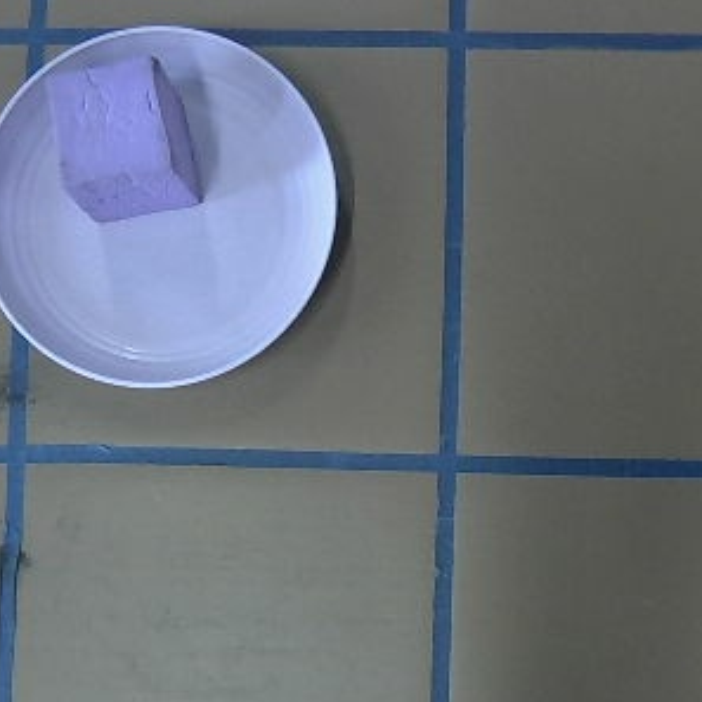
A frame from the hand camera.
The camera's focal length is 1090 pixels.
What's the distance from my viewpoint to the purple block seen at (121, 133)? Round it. ~22 inches.
